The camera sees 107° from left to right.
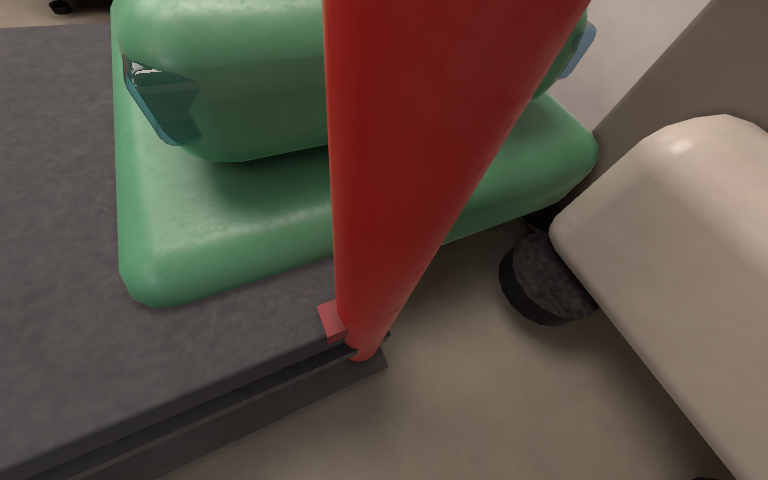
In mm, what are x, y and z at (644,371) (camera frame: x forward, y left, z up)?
(1865, -1689, -852)

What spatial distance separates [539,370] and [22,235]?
8.448 feet

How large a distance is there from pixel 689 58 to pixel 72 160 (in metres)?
2.752

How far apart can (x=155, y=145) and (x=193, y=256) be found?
57.4 cm

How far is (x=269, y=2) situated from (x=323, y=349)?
1207 mm

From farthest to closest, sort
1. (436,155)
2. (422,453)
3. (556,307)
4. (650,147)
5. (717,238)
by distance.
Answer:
(556,307) → (422,453) → (650,147) → (717,238) → (436,155)

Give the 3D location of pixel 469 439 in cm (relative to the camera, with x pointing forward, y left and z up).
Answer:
(155.2, -46.1, -107.6)

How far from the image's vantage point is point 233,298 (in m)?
1.080

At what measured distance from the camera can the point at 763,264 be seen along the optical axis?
0.963 m

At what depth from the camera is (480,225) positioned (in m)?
1.671

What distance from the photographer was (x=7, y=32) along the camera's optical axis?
1.667 meters

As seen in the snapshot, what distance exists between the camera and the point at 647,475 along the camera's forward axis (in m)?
1.574

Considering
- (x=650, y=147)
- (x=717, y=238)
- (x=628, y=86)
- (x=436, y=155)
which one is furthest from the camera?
(x=628, y=86)

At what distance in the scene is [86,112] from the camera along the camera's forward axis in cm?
144.2

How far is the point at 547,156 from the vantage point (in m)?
1.529

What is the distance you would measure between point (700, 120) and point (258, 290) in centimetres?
189.4

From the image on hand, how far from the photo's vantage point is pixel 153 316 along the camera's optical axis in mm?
1014

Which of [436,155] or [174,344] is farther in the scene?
[174,344]

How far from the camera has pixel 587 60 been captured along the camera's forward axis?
2.392m

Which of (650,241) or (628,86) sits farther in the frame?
(628,86)

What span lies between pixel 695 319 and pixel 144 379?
2051 millimetres

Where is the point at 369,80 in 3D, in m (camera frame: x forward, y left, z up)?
(0.251, 0.013, 0.139)

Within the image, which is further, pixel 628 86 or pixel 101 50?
pixel 628 86
